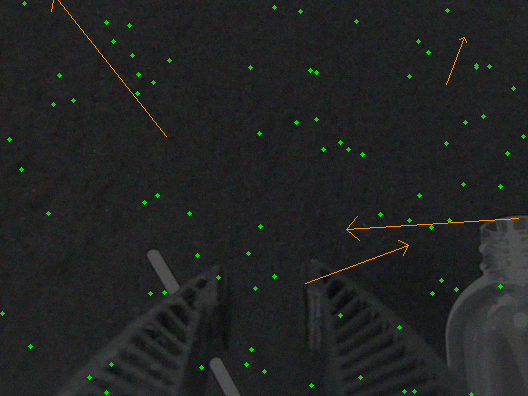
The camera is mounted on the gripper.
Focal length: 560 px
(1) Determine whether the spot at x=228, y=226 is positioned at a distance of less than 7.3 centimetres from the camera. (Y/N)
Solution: N
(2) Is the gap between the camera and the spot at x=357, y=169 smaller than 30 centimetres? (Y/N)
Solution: Y
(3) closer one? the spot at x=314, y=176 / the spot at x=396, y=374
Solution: spot at x=396, y=374
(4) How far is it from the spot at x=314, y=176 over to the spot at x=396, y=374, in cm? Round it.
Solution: 10
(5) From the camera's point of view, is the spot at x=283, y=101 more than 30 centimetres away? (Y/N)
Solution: N
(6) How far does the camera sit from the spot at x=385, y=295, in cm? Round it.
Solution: 17
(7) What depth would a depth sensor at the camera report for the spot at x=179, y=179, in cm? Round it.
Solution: 19
